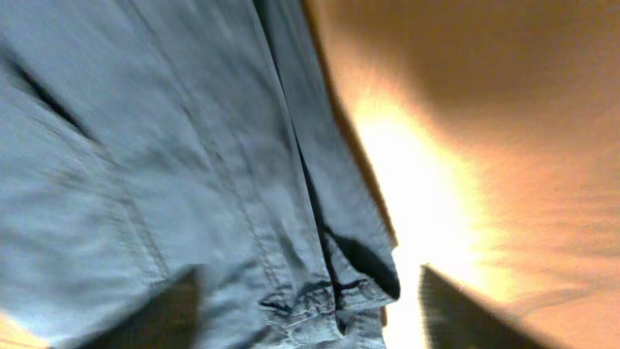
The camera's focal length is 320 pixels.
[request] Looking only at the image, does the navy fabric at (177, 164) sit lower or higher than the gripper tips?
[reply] higher
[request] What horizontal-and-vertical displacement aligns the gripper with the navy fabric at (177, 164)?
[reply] left 6.5 centimetres, up 1.0 centimetres
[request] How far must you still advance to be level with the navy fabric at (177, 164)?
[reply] 7.2 centimetres
